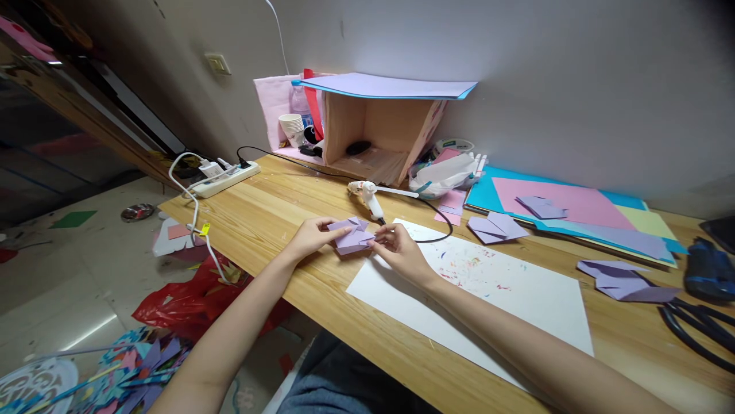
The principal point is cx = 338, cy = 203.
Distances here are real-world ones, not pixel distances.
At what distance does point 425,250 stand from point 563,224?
0.283 meters

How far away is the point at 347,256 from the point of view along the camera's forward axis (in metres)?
0.329

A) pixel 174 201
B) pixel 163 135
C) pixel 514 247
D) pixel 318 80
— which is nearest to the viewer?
pixel 514 247

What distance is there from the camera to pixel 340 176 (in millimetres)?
507

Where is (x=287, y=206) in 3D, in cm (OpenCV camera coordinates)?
(-12.2, 0.8, 43.1)

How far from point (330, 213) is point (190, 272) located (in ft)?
3.877

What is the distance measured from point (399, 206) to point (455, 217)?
0.376 feet

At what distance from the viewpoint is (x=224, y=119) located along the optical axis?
1.032 meters

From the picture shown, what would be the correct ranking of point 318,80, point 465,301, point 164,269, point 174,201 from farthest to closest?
point 164,269 > point 174,201 > point 318,80 > point 465,301

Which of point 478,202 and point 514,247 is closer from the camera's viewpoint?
point 514,247

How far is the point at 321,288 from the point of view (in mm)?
290

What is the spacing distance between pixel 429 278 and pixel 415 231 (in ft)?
0.430

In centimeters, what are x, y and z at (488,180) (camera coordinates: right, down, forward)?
(36.7, -7.4, 44.4)

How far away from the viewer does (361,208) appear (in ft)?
1.346

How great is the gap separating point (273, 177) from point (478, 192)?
52.4 cm

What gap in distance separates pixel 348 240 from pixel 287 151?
0.472 meters

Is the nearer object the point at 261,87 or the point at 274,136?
the point at 261,87

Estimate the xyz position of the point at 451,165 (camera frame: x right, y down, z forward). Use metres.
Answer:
(0.237, -0.106, 0.379)

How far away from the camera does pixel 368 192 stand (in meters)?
0.346

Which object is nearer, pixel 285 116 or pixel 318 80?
pixel 318 80

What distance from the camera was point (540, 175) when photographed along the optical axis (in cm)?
43.5

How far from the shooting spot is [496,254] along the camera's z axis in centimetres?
32.2

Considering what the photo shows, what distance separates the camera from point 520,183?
17.02 inches
